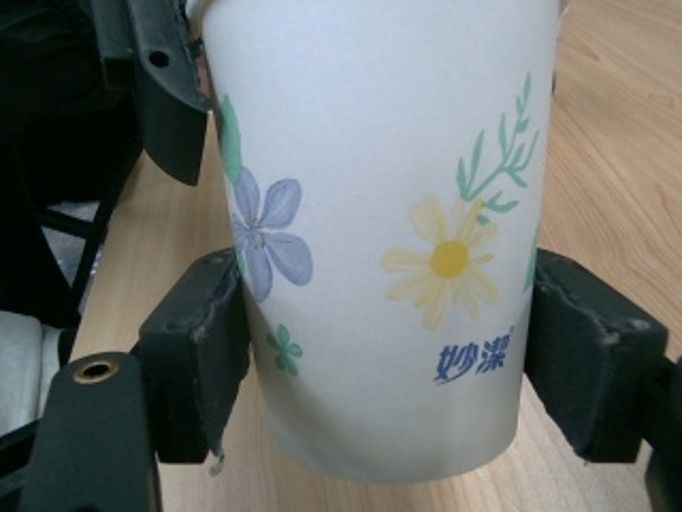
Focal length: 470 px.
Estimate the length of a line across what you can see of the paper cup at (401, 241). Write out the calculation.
True size: about 5.1 cm
Endpoints: (235, 241), (536, 241)
Size in the image = 536 - 235 = 301 px
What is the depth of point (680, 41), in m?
0.370
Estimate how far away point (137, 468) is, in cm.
5.0
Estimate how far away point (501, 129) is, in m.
0.066
